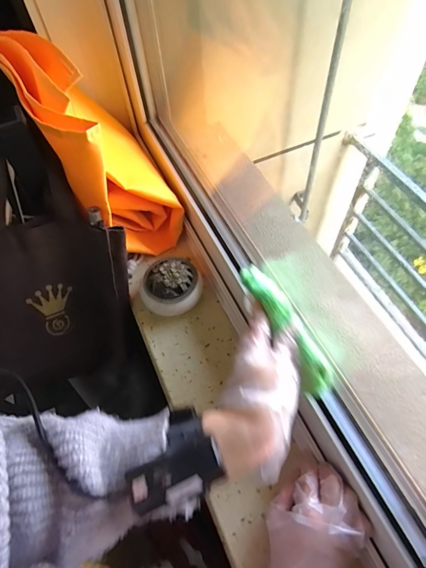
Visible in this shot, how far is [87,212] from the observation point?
1.638 feet

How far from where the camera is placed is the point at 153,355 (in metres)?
0.516

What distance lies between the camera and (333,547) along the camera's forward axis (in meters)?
0.349

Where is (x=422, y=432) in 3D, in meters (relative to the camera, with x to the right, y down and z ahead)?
(0.279, 0.198, 0.486)

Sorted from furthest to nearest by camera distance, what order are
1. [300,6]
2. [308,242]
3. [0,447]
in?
[300,6], [308,242], [0,447]

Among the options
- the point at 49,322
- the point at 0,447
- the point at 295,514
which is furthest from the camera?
the point at 49,322

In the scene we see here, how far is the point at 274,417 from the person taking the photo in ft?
0.946

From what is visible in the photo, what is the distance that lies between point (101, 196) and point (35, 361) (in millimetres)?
293

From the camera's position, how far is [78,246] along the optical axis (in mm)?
519

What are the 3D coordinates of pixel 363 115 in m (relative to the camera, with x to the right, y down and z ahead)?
(0.546, -0.614, 1.325)

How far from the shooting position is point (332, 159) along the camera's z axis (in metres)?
1.467

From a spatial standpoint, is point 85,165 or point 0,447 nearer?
point 0,447

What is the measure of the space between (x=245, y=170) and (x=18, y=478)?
541mm

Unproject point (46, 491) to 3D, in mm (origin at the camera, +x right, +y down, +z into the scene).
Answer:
(-125, 156, 273)

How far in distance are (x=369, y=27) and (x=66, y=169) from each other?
113.1cm

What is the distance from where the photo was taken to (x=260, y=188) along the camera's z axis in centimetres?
65.2

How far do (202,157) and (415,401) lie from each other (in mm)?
624

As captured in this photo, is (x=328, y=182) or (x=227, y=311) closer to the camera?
(x=227, y=311)

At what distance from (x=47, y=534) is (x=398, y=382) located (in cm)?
46.9

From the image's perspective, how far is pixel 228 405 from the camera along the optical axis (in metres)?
0.304

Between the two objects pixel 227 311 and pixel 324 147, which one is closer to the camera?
pixel 227 311

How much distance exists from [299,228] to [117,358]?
392 millimetres

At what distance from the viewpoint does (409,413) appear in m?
0.501
